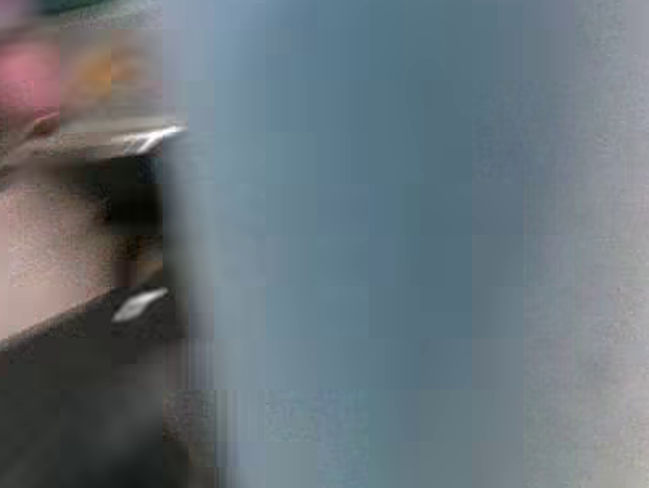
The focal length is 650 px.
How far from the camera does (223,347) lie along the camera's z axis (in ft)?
0.189

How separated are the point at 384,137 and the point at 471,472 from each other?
2.7cm

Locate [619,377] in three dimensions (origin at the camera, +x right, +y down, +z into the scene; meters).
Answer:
(0.022, 0.010, 0.047)

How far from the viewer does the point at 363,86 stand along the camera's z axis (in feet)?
0.146

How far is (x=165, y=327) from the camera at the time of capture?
2.69 inches

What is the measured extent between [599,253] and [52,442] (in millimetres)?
52

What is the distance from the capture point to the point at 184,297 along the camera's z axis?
65 mm

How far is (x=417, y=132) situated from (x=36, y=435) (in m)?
0.047

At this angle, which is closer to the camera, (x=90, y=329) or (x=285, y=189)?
(x=285, y=189)

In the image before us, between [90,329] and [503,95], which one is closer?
[503,95]

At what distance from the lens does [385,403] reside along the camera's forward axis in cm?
4.9

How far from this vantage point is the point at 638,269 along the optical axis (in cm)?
4.4

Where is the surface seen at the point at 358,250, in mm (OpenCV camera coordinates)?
(2, 0, 47)

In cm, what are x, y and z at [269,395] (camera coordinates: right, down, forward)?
(-0.5, 1.3, 5.5)

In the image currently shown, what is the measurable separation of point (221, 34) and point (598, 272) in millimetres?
41

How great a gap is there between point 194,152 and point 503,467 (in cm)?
4.0

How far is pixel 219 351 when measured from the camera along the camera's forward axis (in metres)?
0.058

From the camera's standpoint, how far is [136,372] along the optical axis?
0.067 m

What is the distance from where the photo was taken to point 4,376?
0.221ft

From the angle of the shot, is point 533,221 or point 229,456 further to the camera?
point 229,456
